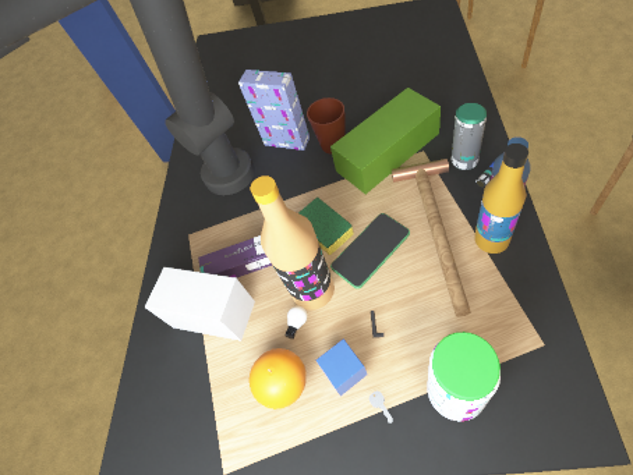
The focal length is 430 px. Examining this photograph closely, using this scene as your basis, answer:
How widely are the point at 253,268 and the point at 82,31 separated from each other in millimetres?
1428

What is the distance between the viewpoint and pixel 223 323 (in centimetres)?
67.5

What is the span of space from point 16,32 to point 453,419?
79.7cm

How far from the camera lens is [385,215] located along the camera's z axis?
0.804 metres

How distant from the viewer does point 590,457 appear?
1.853ft

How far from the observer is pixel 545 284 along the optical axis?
27.09 inches

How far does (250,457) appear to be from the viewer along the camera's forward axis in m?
0.652

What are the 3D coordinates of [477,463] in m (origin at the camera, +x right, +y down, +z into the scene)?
(0.217, 0.303, 0.589)

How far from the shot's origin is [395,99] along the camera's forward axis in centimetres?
85.7

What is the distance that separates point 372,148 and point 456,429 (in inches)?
19.13

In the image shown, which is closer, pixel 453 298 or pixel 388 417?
pixel 388 417

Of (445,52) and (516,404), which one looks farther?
(445,52)

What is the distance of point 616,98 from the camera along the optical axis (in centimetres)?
196.3

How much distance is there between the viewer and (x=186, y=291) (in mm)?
698

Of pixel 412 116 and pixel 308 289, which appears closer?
pixel 308 289

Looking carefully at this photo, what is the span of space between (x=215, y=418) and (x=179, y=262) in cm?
29.9

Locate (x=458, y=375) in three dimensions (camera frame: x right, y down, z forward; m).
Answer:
(0.167, 0.162, 0.510)
